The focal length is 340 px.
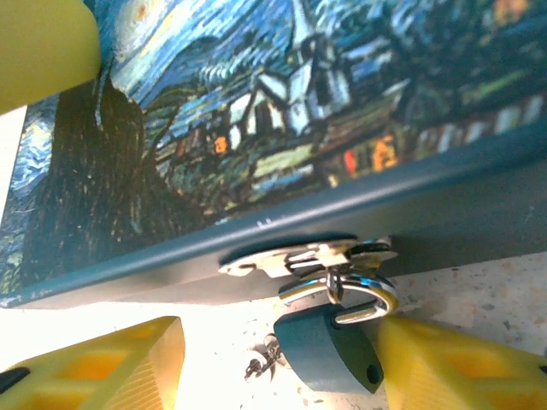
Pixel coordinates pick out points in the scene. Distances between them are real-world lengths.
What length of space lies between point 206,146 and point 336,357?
63 millimetres

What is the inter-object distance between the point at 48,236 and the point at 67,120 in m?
0.030

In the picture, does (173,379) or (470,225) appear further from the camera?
(173,379)

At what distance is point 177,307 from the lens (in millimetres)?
152

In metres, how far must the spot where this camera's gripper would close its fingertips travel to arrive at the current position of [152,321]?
0.034

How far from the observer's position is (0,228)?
0.307ft

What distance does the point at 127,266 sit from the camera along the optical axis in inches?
2.18

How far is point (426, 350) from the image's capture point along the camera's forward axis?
69 mm

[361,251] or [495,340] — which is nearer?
[361,251]

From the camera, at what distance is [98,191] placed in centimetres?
6.7

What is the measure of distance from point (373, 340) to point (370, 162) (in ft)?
0.263

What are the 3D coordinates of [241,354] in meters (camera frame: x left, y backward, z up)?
(0.013, -0.126, -0.055)

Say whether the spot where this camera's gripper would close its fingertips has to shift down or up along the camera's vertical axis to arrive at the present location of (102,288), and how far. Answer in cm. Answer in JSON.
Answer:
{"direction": "up", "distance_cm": 1.9}

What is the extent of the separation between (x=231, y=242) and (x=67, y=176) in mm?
55

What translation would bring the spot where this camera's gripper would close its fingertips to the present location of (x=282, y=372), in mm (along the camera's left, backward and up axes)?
(-1, -22, -22)

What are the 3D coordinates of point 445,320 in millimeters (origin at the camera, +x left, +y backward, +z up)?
(-47, -92, -31)

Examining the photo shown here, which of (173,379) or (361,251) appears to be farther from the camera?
(173,379)

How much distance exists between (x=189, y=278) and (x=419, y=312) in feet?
0.228

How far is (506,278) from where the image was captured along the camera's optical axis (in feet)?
0.284

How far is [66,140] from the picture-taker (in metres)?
0.083

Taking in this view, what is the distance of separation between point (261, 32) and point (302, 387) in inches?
4.11

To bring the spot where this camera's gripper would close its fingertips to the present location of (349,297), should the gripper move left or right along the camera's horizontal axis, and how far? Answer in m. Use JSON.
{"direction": "right", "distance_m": 0.022}

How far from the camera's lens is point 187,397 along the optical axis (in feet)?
0.442

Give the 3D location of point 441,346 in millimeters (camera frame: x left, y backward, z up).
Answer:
(-36, -71, -30)

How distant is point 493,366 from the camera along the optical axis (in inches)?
2.64
